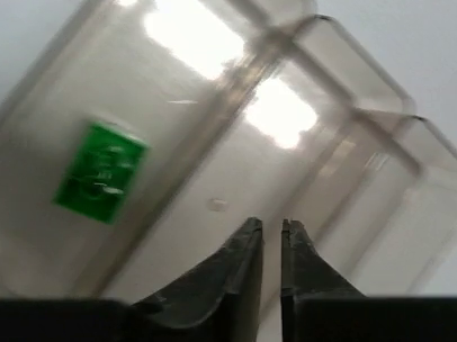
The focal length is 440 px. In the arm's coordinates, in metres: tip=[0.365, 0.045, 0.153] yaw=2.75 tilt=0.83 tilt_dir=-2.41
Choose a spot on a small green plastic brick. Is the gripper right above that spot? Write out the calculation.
Small green plastic brick: pixel (101, 172)
Going straight down, the gripper lands at: (188, 176)
Error right in the picture ~ -0.050 m
Error up in the picture ~ 0.009 m
Picture right, in the arm's axes = (cos(yaw), sin(yaw)) = (cos(2.75), sin(2.75)) = (-0.924, 0.382)
Picture up, in the arm's axes = (-sin(yaw), cos(yaw)) = (-0.382, -0.924)
Move = error right * picture right + error up * picture up = -0.050 * (-0.924, 0.382) + 0.009 * (-0.382, -0.924) = (0.043, -0.027) m
Goal = tip + move = (0.365, 0.045) + (0.043, -0.027) = (0.408, 0.018) m
Length of the move = sqrt(0.043**2 + (-0.027)**2) = 0.051 m
Lined up (within 0.02 m)? 0.051 >= 0.02, so no
